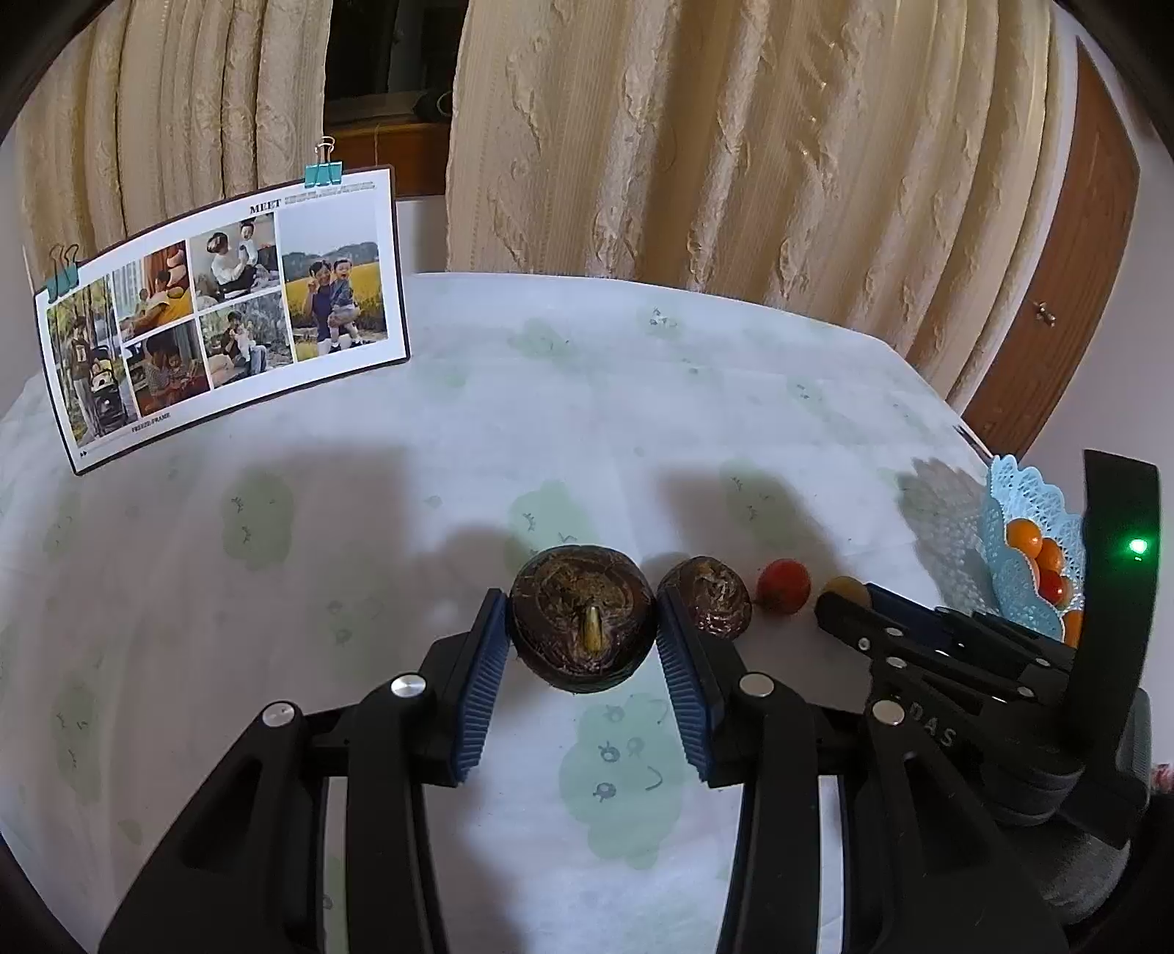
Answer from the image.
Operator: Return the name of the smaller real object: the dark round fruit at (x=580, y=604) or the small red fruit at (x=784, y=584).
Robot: The small red fruit
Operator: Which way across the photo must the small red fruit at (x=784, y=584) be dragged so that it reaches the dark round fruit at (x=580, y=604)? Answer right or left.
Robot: Left
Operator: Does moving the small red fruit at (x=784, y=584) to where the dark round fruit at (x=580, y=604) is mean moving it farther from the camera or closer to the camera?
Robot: Closer
